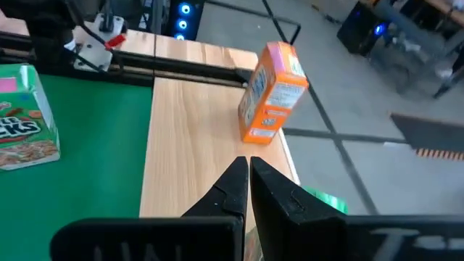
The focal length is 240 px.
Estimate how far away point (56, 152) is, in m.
0.287
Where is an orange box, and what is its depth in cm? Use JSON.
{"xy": [278, 85], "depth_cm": 26.5}
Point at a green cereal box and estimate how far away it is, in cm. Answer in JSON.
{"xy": [30, 143], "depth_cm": 25.8}
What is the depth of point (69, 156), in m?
0.307
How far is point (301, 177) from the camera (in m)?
1.429
